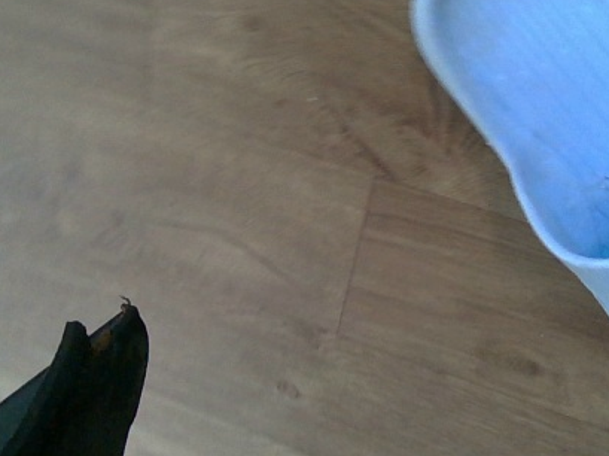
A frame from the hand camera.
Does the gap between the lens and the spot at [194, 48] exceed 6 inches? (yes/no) yes
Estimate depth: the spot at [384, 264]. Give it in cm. Approximately 32.9 centimetres.
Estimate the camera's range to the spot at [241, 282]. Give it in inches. 14.4 inches or so.
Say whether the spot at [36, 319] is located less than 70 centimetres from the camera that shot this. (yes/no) yes
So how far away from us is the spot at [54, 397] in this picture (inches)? That's 3.0 inches.
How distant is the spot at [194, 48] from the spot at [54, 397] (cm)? The distance is about 26.0 centimetres.
